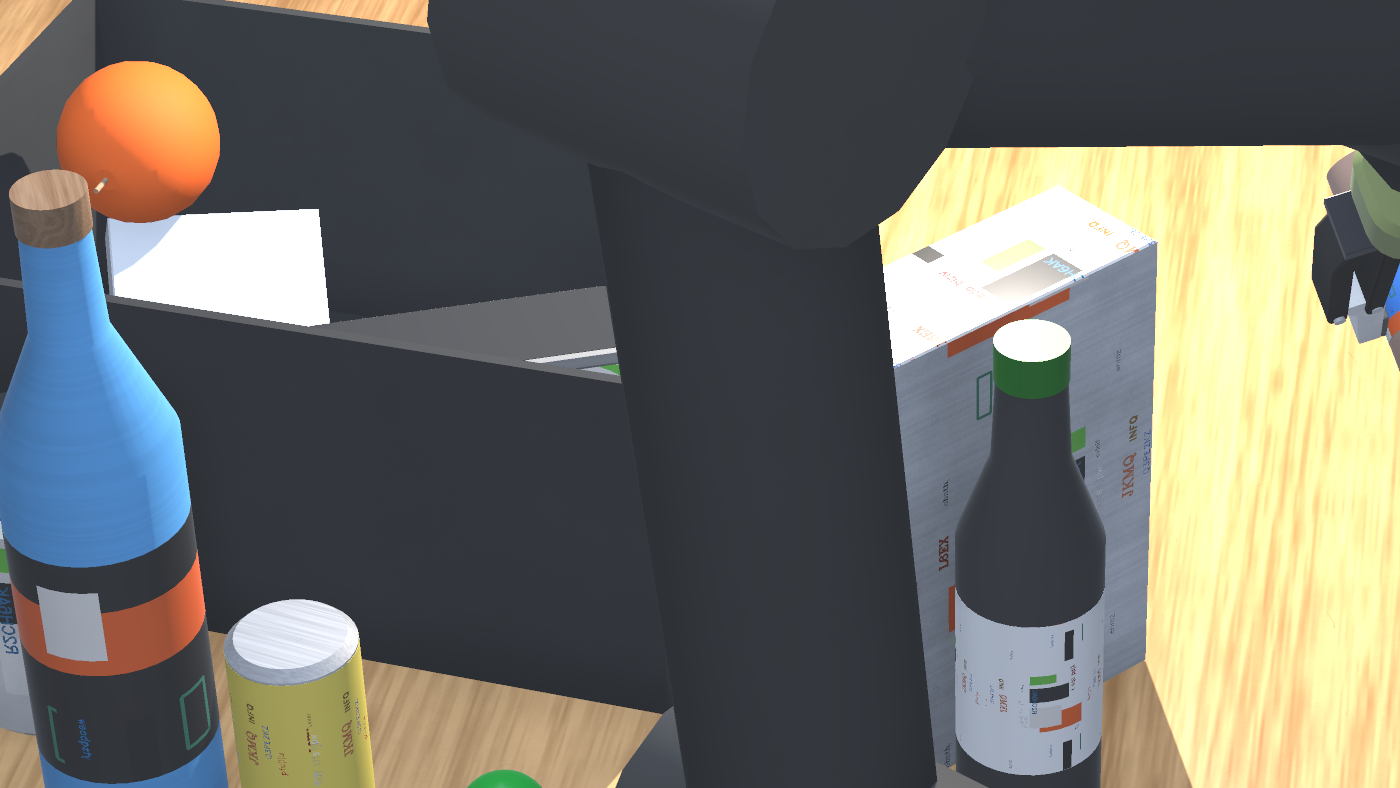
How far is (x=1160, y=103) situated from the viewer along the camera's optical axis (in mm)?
1223

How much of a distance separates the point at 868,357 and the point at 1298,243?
87.0 centimetres

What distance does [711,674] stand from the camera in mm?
1284

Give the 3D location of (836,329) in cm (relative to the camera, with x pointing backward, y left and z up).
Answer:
(-120.0, -4.0, 1.9)

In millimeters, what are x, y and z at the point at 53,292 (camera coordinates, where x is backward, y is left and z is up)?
(-1558, 248, 39)

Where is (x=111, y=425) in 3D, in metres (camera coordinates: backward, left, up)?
(-1.582, 0.229, -0.012)

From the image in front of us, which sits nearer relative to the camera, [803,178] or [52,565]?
[803,178]

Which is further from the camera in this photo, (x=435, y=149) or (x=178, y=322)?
(x=435, y=149)

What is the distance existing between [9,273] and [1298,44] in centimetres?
85.3

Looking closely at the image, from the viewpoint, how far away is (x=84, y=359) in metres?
1.574

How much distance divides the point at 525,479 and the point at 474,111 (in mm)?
283

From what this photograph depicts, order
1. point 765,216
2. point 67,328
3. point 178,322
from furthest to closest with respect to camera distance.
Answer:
point 178,322 > point 67,328 > point 765,216

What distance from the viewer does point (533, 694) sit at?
5.798ft

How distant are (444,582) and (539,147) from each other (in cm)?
26.7

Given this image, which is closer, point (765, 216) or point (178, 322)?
point (765, 216)

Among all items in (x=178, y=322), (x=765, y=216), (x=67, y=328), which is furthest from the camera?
(x=178, y=322)

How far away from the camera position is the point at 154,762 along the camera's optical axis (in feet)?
5.452

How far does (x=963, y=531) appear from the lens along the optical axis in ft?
5.276

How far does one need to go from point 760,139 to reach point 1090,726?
0.596 meters

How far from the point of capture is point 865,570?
1260 mm

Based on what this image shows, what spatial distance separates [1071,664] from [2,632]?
454 mm

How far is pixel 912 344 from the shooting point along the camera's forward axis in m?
1.593

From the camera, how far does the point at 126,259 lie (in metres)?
1.887
